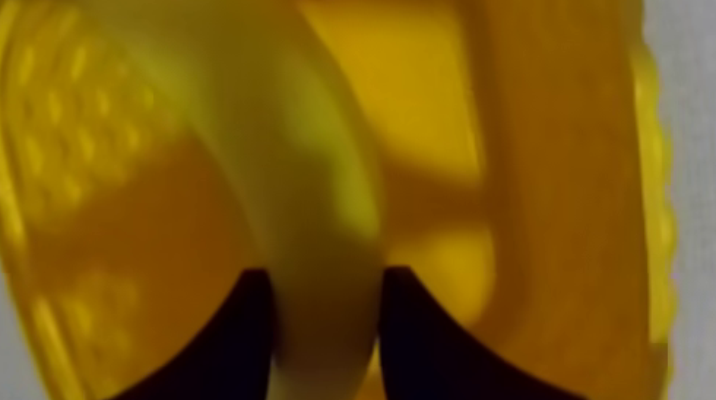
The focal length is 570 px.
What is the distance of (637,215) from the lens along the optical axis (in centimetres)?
22.0

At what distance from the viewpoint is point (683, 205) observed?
0.215 meters

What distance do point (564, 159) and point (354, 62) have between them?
9.4 centimetres

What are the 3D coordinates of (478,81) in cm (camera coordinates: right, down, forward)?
(4.8, -4.7, 21.6)

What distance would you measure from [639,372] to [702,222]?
74 millimetres

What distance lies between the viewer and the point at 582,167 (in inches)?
8.65

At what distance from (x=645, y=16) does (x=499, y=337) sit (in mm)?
149

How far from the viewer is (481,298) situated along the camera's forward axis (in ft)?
0.754

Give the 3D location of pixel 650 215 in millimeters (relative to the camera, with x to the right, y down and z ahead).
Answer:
(125, 7, 218)

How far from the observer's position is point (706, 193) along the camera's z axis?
0.694 feet

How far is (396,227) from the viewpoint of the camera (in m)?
0.224

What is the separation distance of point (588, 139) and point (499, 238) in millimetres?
55

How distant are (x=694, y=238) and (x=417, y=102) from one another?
0.137 metres

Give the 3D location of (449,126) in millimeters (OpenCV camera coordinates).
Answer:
(36, -29, 219)

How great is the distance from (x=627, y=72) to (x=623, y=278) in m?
0.087

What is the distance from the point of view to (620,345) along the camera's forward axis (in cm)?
23.1

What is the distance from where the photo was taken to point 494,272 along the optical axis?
0.750ft

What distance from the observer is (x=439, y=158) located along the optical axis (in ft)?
0.725
